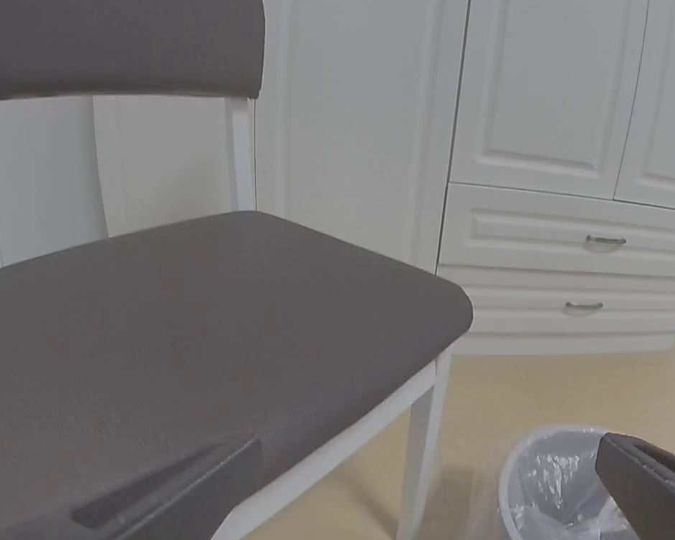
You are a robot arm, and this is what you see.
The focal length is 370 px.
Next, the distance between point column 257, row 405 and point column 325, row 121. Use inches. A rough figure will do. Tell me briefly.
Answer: My estimate is 25 in.
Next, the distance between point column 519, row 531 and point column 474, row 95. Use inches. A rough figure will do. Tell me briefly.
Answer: My estimate is 28 in.
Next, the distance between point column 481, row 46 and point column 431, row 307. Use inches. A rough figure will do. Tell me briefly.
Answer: My estimate is 23 in.
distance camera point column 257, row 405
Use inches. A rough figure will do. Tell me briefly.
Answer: Close to 8 in.
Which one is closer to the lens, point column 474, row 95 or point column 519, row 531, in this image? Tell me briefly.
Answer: Point column 519, row 531 is nearer.
